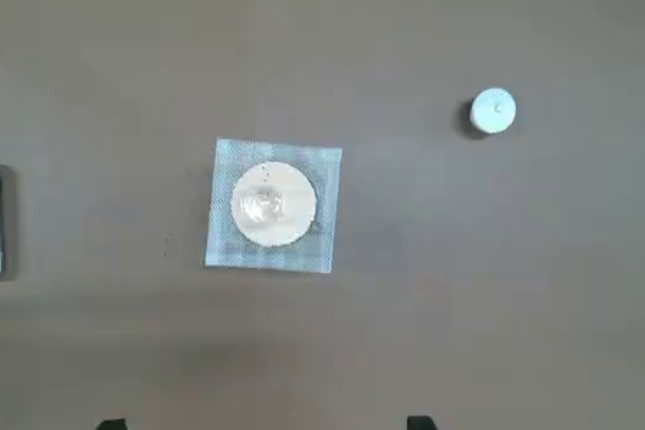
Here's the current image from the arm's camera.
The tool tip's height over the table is 0.445 m.
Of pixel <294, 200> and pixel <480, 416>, pixel <480, 416> is lower.
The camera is 0.597 m above the table.
